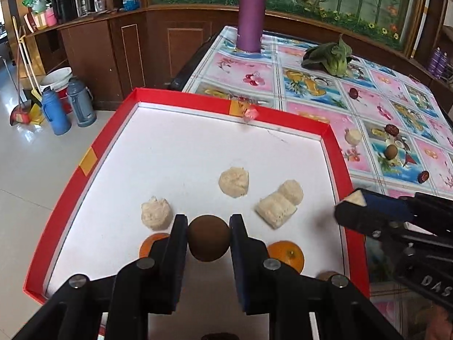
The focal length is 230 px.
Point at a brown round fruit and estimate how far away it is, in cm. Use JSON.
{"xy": [208, 238], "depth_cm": 10.2}
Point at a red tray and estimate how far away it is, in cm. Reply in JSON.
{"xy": [63, 202], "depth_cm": 16.2}
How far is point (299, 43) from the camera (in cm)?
56.0
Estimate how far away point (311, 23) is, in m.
1.006
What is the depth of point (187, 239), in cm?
10.5
